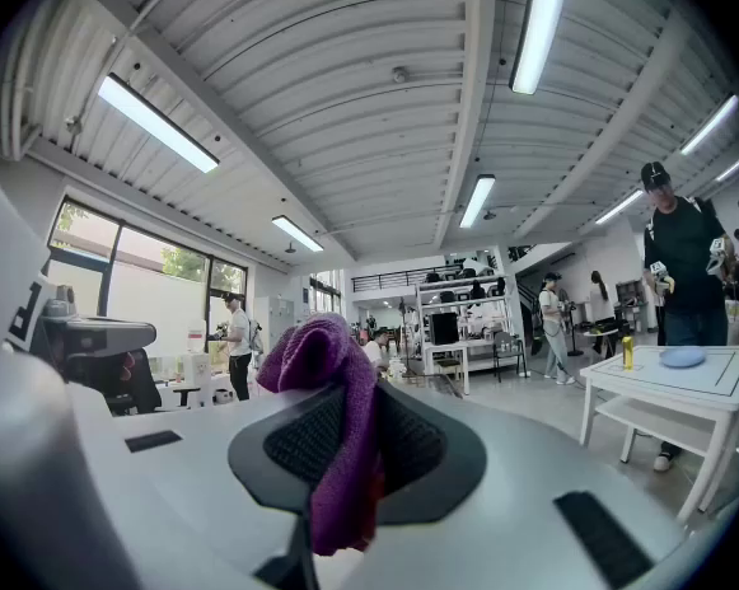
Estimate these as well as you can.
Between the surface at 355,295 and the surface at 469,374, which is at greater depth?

The surface at 355,295 is farther.

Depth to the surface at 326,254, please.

Close to 4.58 meters.

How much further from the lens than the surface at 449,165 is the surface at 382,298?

3.02 meters farther.

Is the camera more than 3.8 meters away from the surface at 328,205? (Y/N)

N

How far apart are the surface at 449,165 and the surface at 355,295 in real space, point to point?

3.79 meters

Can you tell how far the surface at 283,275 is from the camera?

4.79 meters from the camera.

